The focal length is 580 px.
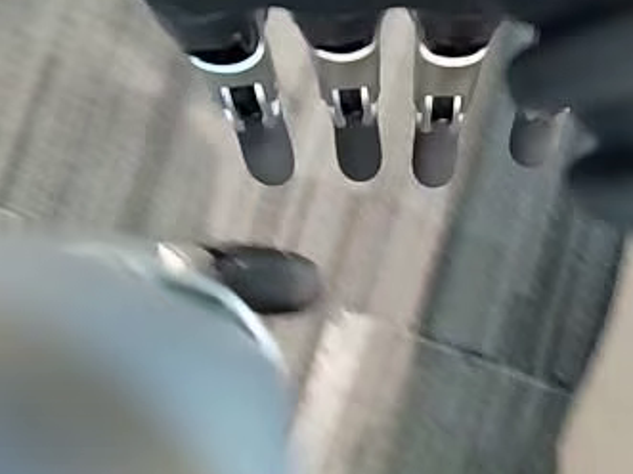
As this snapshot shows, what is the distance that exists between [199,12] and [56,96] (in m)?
0.47

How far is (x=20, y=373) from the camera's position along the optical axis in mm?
114

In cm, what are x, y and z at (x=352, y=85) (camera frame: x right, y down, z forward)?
(1.0, -4.1, 15.2)

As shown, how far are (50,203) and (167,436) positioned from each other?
449 millimetres

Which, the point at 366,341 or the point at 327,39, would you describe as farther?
the point at 366,341

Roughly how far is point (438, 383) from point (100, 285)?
1.584 ft

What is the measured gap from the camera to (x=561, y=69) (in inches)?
2.29

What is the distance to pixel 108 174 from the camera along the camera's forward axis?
0.52m

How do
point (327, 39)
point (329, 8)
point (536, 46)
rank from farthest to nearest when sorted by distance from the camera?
point (327, 39) > point (329, 8) > point (536, 46)

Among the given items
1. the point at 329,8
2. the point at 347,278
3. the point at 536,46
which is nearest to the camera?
the point at 536,46

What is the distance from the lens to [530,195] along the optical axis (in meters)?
0.56

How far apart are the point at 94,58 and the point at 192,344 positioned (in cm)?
45.1

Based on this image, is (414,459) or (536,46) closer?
(536,46)

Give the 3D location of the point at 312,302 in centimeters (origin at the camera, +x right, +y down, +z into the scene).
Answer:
(-0.2, 6.0, 53.7)

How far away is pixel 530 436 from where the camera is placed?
0.57 m

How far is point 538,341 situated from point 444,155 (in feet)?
1.52

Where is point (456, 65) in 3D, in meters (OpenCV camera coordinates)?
(0.032, -0.039, 0.127)

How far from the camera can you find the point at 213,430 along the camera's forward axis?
0.401 ft

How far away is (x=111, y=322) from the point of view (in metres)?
0.12

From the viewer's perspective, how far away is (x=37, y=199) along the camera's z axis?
1.687 ft

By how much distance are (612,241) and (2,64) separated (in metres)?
0.59

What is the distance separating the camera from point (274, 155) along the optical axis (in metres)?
0.16
